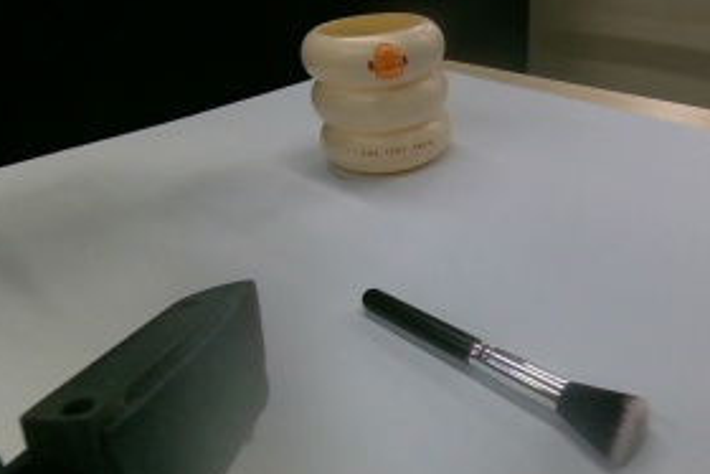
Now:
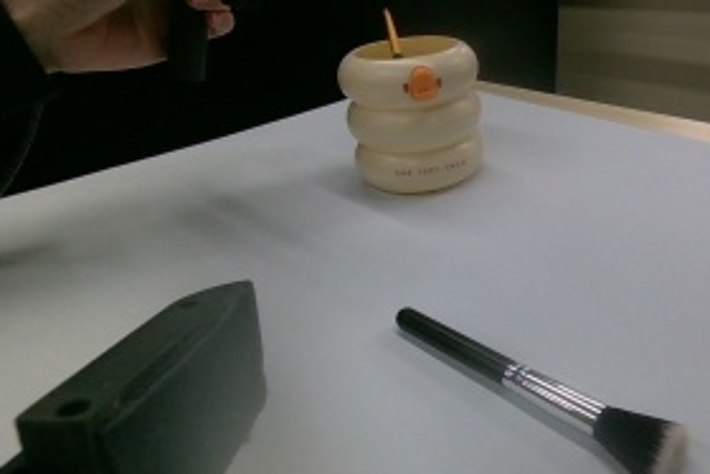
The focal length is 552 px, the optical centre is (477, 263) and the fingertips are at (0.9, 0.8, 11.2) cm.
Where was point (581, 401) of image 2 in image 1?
[546, 378]
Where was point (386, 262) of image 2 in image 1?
[352, 243]
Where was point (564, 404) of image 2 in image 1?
[529, 381]
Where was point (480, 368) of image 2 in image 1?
[447, 348]
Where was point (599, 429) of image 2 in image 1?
[562, 404]
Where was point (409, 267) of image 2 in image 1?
[375, 248]
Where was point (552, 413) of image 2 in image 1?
[517, 390]
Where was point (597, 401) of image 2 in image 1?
[561, 378]
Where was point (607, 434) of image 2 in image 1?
[570, 409]
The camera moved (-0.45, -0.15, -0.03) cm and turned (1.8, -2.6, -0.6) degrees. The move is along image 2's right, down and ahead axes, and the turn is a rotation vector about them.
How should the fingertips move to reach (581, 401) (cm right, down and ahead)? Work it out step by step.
Same point in image 1: (546, 378)
Lens distortion: small, but there's too little parallax to triangulate reliably
Estimated depth ~ 21.3 cm
Right of the camera = (x - centre x) * depth / focal length = (581 - 477) * 21.3 / 552 = 4.0 cm
Down from the camera = (y - centre y) * depth / focal length = (401 - 263) * 21.3 / 552 = 5.3 cm
Offset = (right, down, depth) - fingertips = (4.0, 5.3, 21.3) - (0.9, 0.8, 11.2) = (3.1, 4.5, 10.1) cm
If I closed now, would that point be between the fingertips? no
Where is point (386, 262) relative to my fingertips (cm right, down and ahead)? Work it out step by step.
Same point in image 1: (352, 243)
Lens distortion: small
Corrected for the turn = (352, 243) rotated by (-1.8, 2.6, 0.6) degrees = (378, 259)
Parallax in x = 378 - 386 = -8 px, too small to triangulate
Estimated depth ~ 33.7 cm
Right of the camera = (x - centre x) * depth / focal length = (386 - 477) * 33.7 / 552 = -5.6 cm
Down from the camera = (y - centre y) * depth / focal length = (262 - 263) * 33.7 / 552 = -0.1 cm
Offset = (right, down, depth) - fingertips = (-5.6, -0.1, 33.7) - (0.9, 0.8, 11.2) = (-6.5, -0.9, 22.5) cm
If I closed now, would that point be between the fingertips? no
